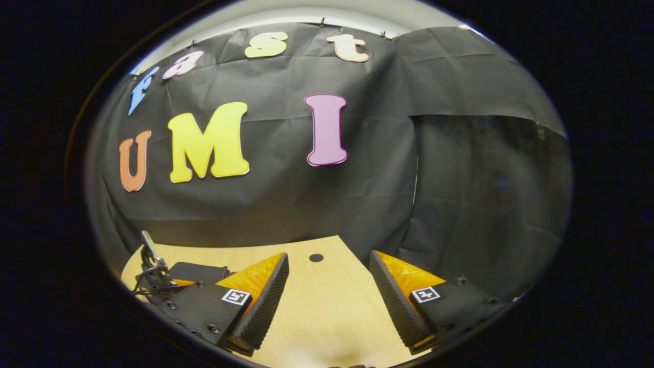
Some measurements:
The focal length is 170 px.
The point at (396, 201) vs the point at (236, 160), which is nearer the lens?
point at (236, 160)
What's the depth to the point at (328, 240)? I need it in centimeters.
72.7
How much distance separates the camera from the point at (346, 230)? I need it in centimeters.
78.7
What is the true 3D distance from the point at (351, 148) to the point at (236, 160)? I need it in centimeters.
47.4
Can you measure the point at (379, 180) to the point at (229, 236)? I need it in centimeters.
76.2
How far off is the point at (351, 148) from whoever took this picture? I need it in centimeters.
67.8
